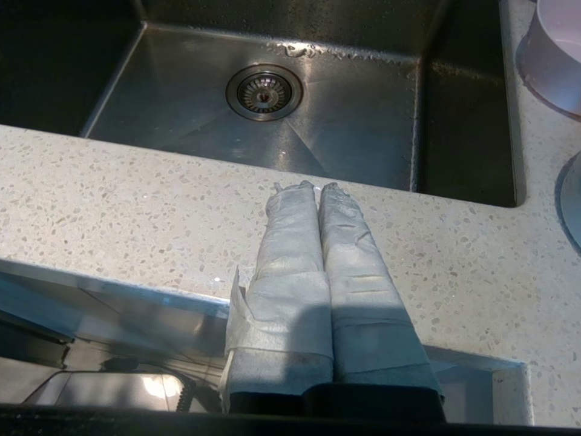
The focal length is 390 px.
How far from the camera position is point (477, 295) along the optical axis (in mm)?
231

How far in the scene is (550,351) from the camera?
0.711 feet

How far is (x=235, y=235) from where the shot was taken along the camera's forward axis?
0.25 meters

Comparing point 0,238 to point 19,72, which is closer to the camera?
point 0,238

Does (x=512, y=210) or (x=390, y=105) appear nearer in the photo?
(x=512, y=210)

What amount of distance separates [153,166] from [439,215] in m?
0.20

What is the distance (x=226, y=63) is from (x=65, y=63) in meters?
0.23

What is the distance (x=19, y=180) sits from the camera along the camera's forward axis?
0.866 ft

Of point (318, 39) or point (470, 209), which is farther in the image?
point (318, 39)

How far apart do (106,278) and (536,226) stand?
0.27 m

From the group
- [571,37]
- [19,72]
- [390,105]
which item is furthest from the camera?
[390,105]

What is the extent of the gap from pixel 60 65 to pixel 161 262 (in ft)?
1.35

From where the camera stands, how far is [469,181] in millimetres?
362

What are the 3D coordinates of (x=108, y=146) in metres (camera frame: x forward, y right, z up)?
(0.278, -0.132, 0.052)

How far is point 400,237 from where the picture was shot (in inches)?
9.74

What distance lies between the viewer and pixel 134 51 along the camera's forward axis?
0.64 meters

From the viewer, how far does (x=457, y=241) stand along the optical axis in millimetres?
247

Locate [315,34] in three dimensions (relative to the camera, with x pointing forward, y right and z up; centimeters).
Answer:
(63.1, 3.9, 29.6)

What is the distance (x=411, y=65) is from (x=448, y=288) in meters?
0.49

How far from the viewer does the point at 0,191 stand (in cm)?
26.0

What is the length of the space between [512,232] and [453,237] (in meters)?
0.04

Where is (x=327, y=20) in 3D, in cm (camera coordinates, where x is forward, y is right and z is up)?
(60.8, 5.7, 30.7)

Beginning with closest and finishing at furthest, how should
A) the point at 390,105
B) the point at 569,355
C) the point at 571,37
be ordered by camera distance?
1. the point at 569,355
2. the point at 571,37
3. the point at 390,105
